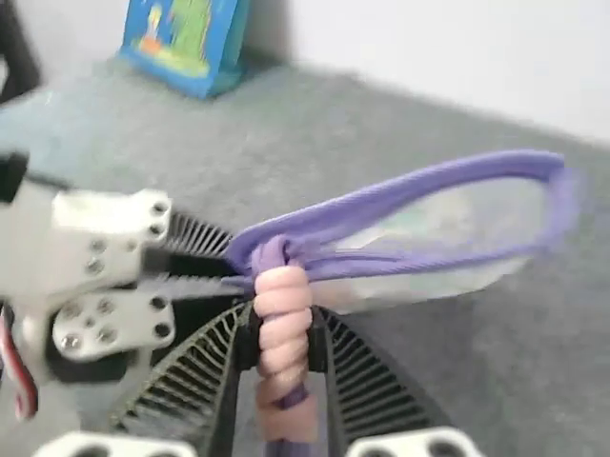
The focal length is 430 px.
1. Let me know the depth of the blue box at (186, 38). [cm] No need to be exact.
That's 59 centimetres.
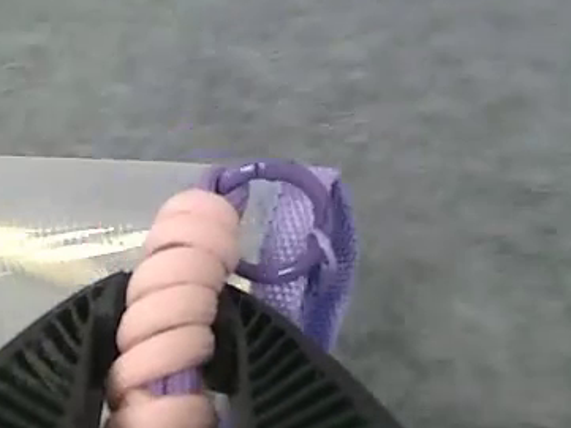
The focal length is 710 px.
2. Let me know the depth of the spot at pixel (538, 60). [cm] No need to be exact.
That's 31 centimetres.
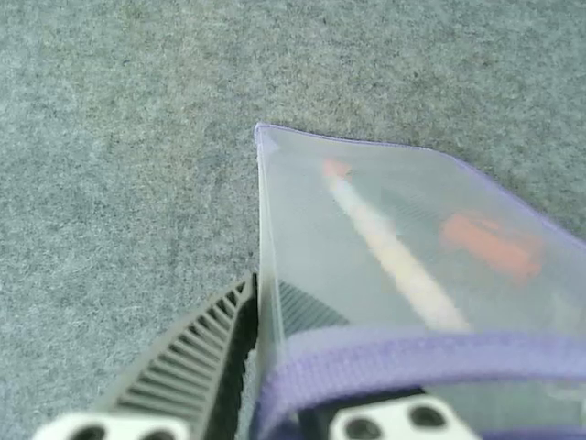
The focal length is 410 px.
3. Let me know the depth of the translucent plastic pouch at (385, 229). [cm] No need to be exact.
That's 24 centimetres.
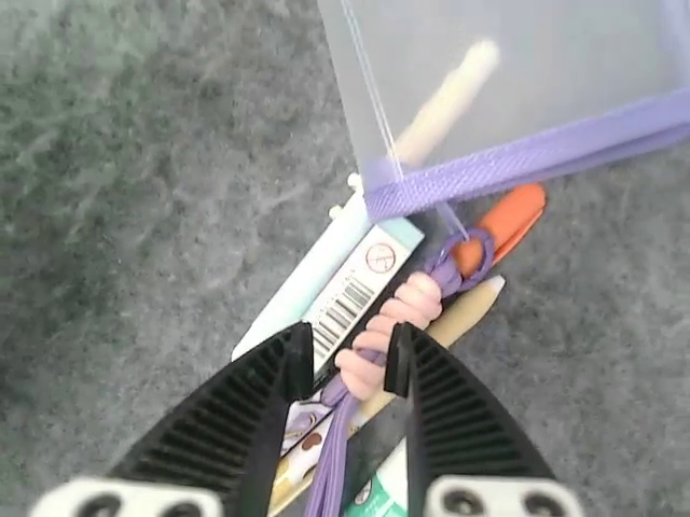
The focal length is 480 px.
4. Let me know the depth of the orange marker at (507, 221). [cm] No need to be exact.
That's 17 centimetres.
